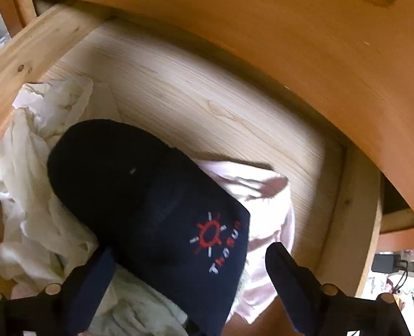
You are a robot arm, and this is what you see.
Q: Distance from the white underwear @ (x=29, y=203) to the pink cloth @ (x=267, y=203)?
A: Approximately 17.9 centimetres
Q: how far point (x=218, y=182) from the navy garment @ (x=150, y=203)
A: Approximately 7.5 centimetres
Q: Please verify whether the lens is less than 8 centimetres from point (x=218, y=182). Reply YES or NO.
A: NO
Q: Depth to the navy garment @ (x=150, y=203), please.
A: Approximately 11.4 centimetres
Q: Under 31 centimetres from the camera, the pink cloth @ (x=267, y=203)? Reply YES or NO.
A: YES
